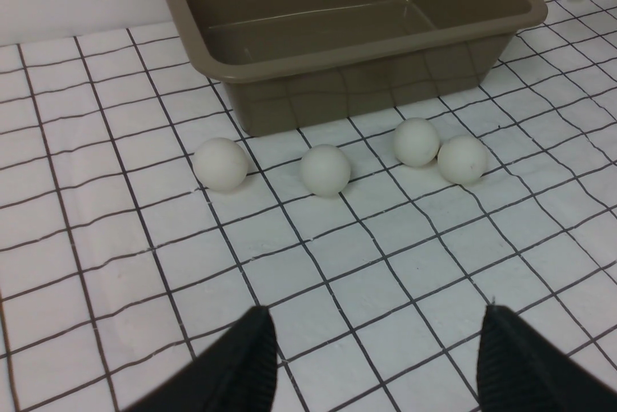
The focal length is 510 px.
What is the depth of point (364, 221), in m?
0.407
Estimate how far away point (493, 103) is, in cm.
52.8
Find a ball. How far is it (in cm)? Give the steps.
Location: (323, 163)
Edges: (325, 144), (325, 197)
Apparent size = 197 − 144 = 53 px
True size ≈ 4.1 cm
Distance from the camera = focal length × true size ÷ apparent size = 510 × 4.1 ÷ 53 = 39.5 cm
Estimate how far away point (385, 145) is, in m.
0.463
